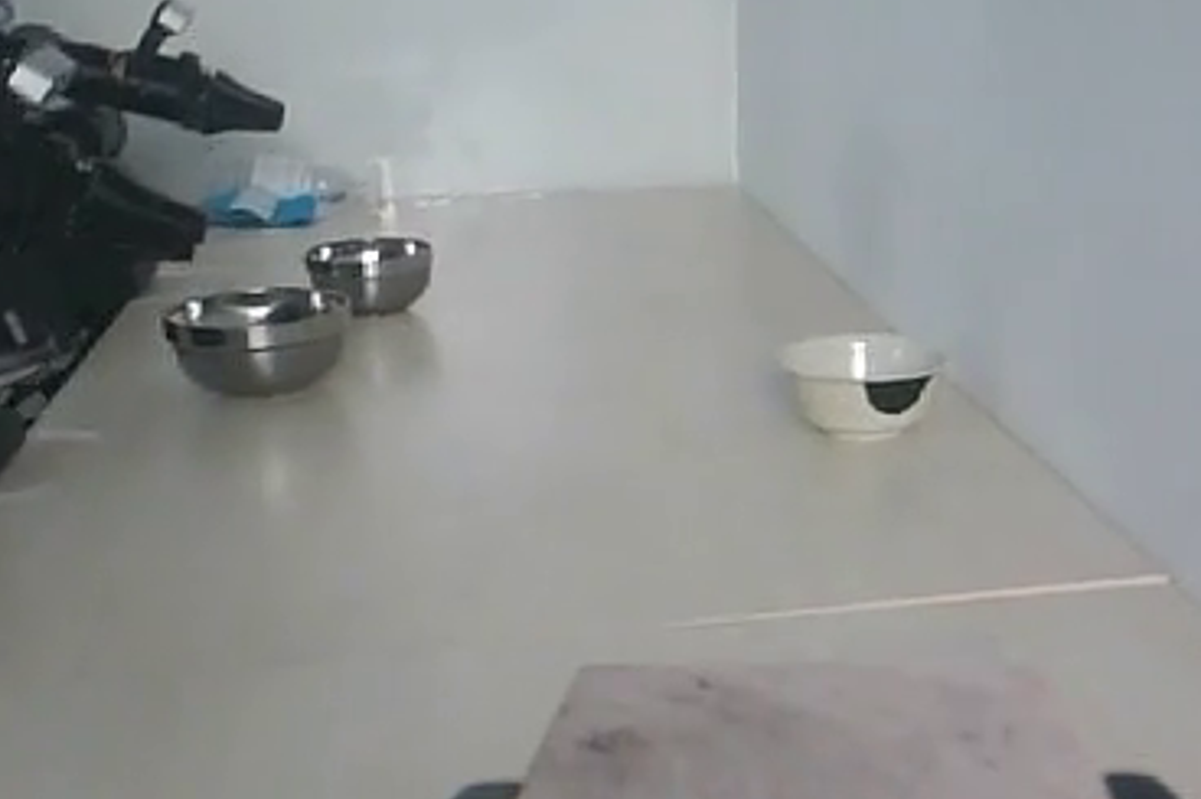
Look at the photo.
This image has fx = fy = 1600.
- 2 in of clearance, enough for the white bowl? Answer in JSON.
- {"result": false}
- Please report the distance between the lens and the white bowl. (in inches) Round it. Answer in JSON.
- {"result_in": 44}
